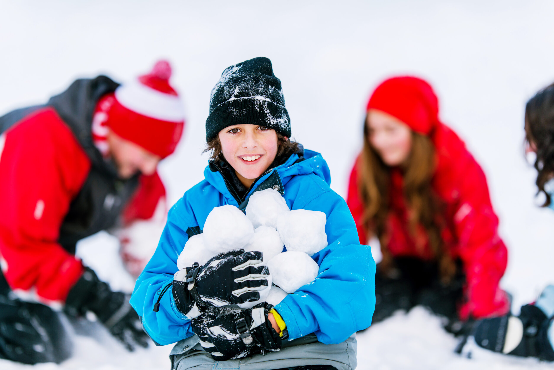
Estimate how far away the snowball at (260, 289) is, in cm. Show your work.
Endpoints: (262, 274), (248, 308)
Real size ≈ 6.8 cm
Size in pixels = √((262 - 248)² + (308 - 274)²) = 37 px
Focal length ≈ 1640 px
Distance from the camera = focal length × real size / size in pixels = 1640 × 6.8 / 37 = 301.4 cm
